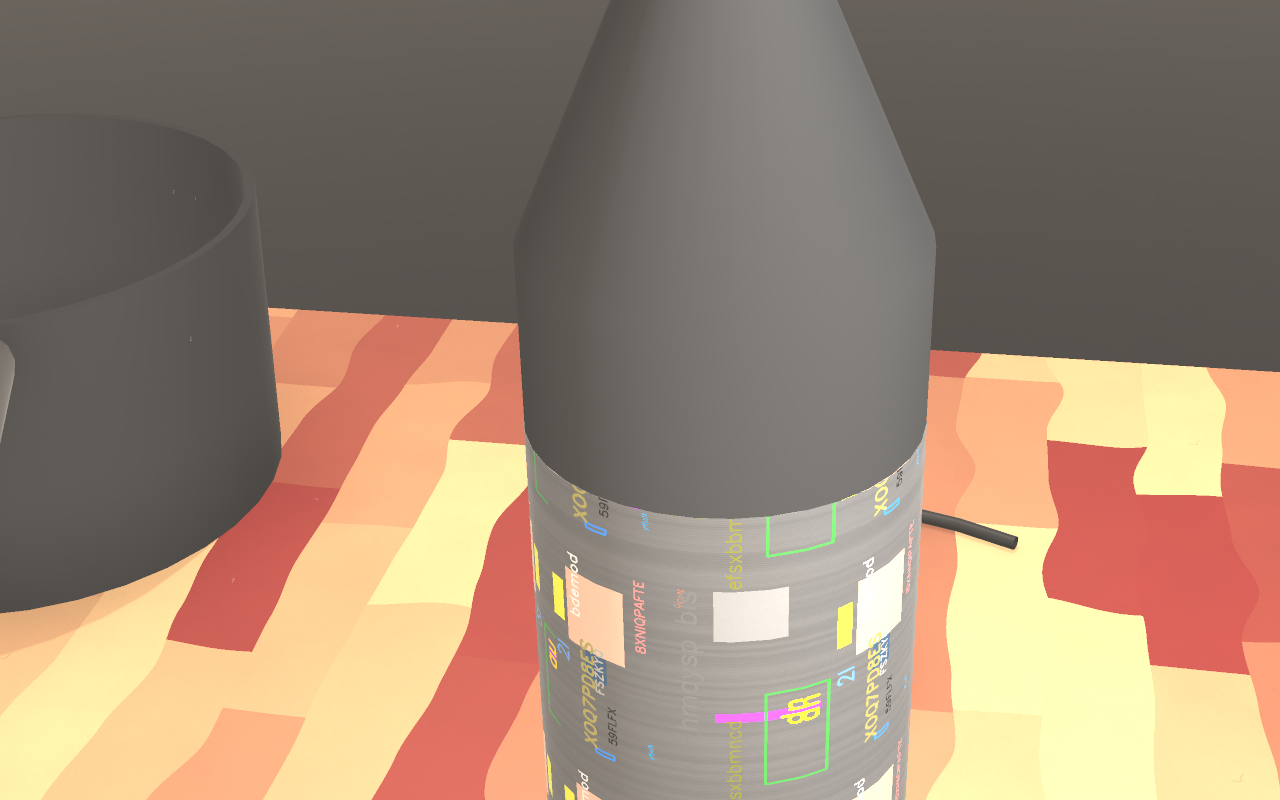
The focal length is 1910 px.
Question: Tell me how far into the scene pixel 165,504 sits, measured from the camera. Answer in centimetres.
Answer: The estimated depth of pixel 165,504 from the camera is 57.9 centimeters.

Question: What's the depth of pixel 392,755 in this frame? Answer in centimetres.
Answer: Pixel 392,755 has a depth from the camera of 50.8 centimeters.

Question: Which has the larger distance to the camera, pixel 190,445 or pixel 1219,184?
Answer: Between pixel 190,445 and pixel 1219,184, the more distant from the lens is pixel 1219,184.

